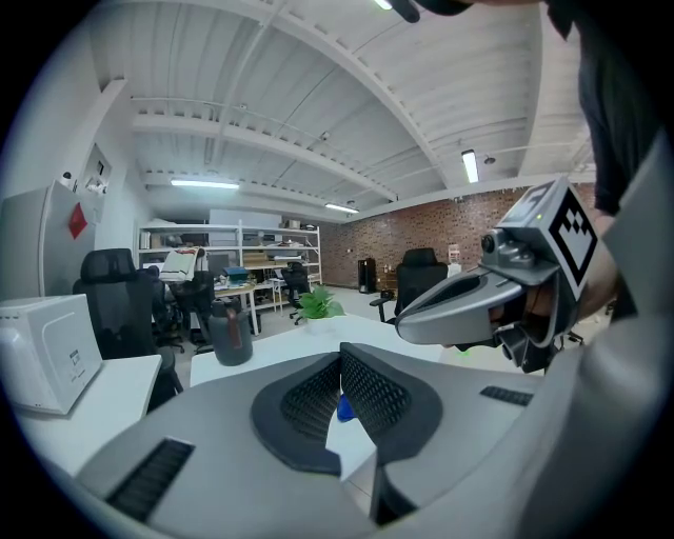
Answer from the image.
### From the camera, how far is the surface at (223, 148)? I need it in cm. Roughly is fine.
Around 181 centimeters.

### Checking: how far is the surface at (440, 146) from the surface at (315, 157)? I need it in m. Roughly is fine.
Approximately 2.13 meters.

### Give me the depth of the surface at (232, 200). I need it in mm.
Roughly 3097 millimeters.

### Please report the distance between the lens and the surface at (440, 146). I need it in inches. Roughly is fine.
Around 79 inches.

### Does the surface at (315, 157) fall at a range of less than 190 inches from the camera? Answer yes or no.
yes

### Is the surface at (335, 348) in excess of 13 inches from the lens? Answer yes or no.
yes

